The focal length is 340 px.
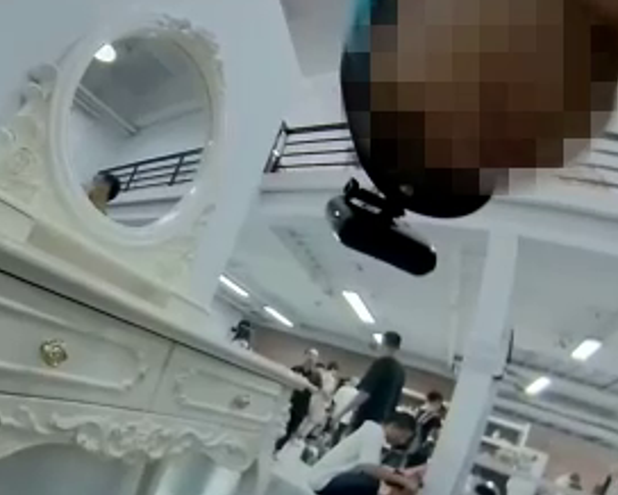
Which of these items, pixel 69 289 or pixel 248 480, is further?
pixel 248 480

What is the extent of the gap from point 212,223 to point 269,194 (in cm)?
266.4

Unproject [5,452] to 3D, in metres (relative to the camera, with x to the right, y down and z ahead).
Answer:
(-0.311, 0.207, 0.221)

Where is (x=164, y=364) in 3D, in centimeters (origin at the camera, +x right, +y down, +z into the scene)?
(-20.9, 17.1, 45.5)

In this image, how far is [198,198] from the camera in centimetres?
99.1

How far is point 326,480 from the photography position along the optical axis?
6.192 feet

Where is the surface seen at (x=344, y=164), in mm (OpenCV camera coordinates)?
(370, -849, 3712)

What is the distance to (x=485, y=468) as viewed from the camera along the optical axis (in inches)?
83.97

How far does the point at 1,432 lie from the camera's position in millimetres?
219

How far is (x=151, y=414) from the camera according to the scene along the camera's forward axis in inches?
16.89

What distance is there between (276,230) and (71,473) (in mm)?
3430

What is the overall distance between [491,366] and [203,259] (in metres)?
2.100

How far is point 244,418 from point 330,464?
1.722m

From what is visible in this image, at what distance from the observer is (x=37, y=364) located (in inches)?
10.47

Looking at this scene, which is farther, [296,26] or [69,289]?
[296,26]

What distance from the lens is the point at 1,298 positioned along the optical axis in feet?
0.756

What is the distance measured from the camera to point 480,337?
2349 millimetres

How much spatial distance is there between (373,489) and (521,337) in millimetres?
3193

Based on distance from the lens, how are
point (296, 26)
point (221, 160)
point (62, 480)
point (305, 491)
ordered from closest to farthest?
point (62, 480) < point (221, 160) < point (305, 491) < point (296, 26)

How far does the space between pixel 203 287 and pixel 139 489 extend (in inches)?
26.79

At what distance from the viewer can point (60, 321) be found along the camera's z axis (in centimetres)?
29.4

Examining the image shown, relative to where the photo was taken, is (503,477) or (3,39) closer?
(3,39)

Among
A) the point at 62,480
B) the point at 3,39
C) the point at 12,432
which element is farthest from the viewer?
the point at 62,480
